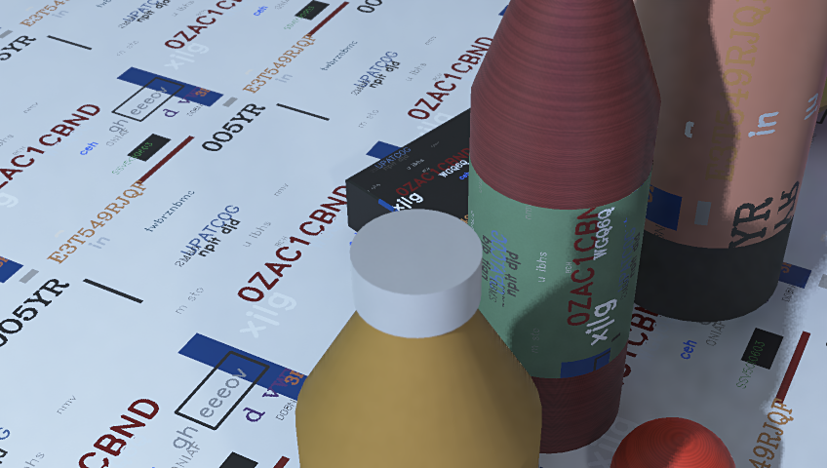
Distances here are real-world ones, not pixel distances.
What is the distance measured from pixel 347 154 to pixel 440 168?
72 mm

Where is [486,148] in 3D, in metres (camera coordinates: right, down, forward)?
(0.023, -0.027, 0.384)

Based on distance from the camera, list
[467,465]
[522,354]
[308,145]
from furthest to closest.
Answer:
[308,145], [522,354], [467,465]

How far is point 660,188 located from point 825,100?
7.22 inches

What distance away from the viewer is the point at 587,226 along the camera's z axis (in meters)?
0.39

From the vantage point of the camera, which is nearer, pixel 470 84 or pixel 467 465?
pixel 467 465

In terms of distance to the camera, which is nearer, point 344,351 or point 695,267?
point 344,351

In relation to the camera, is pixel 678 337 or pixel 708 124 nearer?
pixel 708 124

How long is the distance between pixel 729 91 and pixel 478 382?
19.8 cm

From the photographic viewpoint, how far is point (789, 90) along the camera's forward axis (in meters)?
0.44

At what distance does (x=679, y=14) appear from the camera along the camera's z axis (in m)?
0.43

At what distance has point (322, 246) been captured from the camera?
0.55m

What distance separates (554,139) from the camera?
0.37 metres

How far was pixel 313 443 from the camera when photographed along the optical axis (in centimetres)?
29.8

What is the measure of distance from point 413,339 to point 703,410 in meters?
0.23

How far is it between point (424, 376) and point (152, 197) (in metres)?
0.33

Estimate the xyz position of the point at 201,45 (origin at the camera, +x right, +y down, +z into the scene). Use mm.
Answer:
(-118, -105, 684)

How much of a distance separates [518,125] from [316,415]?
0.12 m

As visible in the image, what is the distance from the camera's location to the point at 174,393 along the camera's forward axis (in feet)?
1.58

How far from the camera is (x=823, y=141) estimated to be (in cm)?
60.5

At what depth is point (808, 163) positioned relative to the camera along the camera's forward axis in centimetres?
59.2

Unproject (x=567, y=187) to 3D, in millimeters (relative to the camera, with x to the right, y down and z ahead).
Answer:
(47, -14, 376)

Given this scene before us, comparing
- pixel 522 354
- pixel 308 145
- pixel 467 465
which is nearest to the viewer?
pixel 467 465
